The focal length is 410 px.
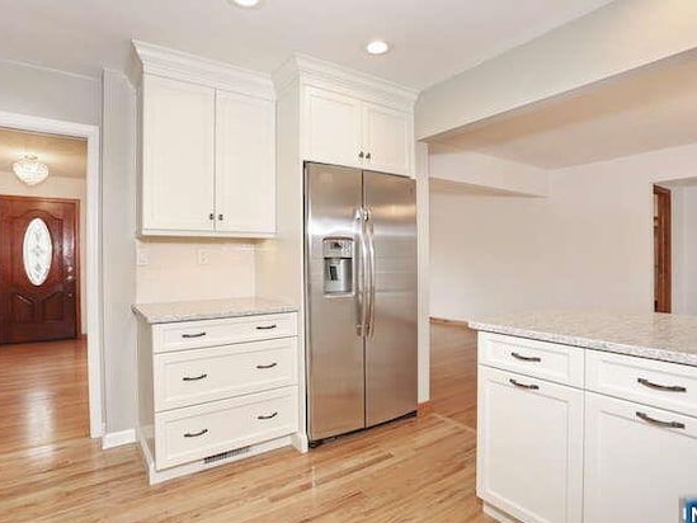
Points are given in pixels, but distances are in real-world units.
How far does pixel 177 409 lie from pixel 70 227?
500 centimetres

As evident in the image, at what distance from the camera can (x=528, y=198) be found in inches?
240

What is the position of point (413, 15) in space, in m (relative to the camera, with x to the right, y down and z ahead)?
(0.33, -1.27, 2.10)

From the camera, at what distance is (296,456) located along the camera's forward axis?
2551 millimetres

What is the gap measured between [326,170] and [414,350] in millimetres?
1479

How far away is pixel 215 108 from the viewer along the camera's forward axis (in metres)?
2.66

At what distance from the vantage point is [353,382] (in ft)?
9.07

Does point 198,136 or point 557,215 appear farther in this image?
point 557,215

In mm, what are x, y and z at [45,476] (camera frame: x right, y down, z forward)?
(-1708, 1211, 2316)

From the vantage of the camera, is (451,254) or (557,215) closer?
(557,215)

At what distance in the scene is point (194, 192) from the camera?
2.60 meters

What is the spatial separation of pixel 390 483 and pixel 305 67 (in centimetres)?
251

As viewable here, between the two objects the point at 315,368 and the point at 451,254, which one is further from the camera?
the point at 451,254

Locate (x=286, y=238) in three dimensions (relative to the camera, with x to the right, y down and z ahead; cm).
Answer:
(-42, -16, 276)

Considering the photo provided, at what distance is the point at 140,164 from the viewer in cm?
254

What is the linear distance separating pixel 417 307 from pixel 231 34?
215cm

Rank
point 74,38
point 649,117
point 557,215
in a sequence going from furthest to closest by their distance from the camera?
point 557,215
point 649,117
point 74,38

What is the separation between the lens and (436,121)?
2.98 m

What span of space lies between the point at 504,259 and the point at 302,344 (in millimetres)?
4861

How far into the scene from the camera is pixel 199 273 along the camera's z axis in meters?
2.98

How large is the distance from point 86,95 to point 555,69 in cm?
294

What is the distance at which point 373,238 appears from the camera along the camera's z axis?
2.81 meters

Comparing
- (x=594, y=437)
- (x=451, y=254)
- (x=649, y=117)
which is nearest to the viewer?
(x=594, y=437)
